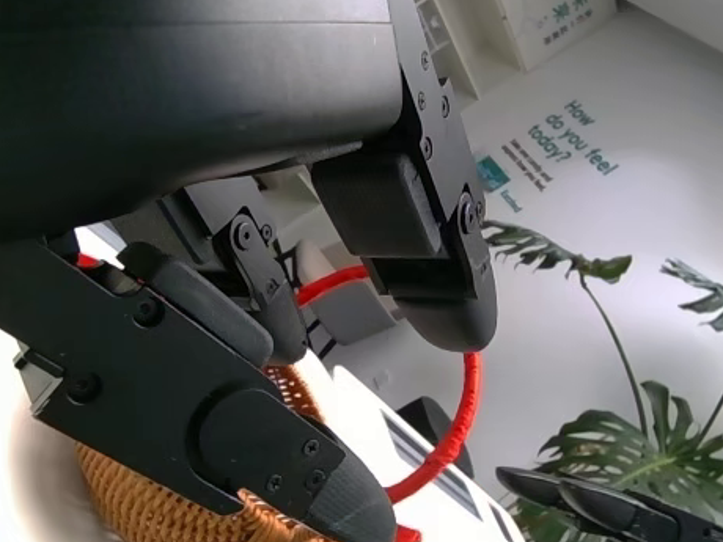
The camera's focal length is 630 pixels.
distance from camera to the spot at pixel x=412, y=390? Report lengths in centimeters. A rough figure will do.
313cm

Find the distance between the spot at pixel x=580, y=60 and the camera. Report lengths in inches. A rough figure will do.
150in

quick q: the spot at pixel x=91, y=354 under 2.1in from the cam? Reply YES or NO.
NO

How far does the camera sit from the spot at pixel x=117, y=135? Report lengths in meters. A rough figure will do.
0.06m

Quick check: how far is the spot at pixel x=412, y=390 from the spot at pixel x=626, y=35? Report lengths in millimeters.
2506mm

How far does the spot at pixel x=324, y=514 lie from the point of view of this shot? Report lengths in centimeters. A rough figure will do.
11cm

